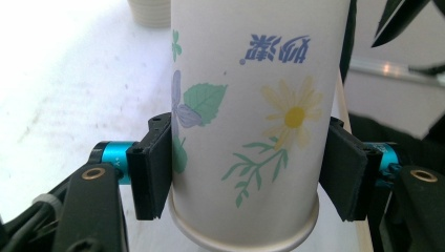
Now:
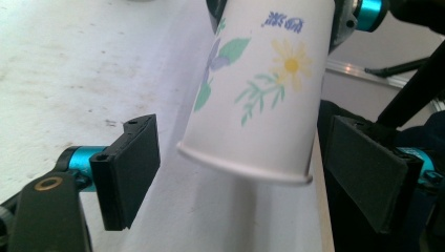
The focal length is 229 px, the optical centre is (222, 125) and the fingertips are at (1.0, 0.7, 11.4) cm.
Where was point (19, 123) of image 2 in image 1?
[48, 166]
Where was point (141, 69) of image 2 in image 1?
[162, 102]
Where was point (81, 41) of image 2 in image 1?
[106, 76]
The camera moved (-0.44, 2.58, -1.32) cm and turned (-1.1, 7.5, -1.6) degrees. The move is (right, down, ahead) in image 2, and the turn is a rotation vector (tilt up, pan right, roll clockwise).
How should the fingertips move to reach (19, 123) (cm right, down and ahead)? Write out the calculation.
Same point in image 1: (48, 166)
Lens distortion: small
Without the rotation = (48, 166) rotated by (1.1, -7.5, 1.6) degrees = (-5, 160)
Parallax in y = 160 - 123 = 37 px
Pixels from centre = 160 - 125 = 35 px
Depth = (focal length * move down - pixels from centre * move ahead) / parallax = (229 * 2.58 - 35 * (-1.32)) / 37 = (590.82 - (-46.2)) / 37 = 637.02 / 37 = 17.2 cm
Right of the camera ≈ -15.5 cm
Down from the camera ≈ -0.2 cm
Offset = (right, down, depth) - fingertips = (-15.5, -0.2, 17.2) - (1.0, 0.7, 11.4) = (-16.5, -0.9, 5.8) cm
Is that point where the fingertips would close? no
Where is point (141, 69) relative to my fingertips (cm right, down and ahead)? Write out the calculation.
Same point in image 1: (162, 102)
Lens distortion: small
Without the rotation = (162, 102) rotated by (1.1, -7.5, 1.6) degrees = (129, 94)
Parallax in y = 94 - 69 = 25 px
Pixels from centre = 94 - 125 = -31 px
Depth = (focal length * move down - pixels from centre * move ahead) / parallax = (229 * 2.58 - (-31) * (-1.32)) / 25 = (590.82 - 40.92) / 25 = 549.9 / 25 = 22.0 cm
Right of the camera = (x - centre x) * depth / focal length = (141 - 222) * 22.0 / 229 = -7.8 cm
Down from the camera = (y - centre y) * depth / focal length = (69 - 125) * 22.0 / 229 = -5.4 cm
Offset = (right, down, depth) - fingertips = (-7.8, -5.4, 22.0) - (1.0, 0.7, 11.4) = (-8.8, -6.1, 10.6) cm
Is that point where the fingertips would close? no
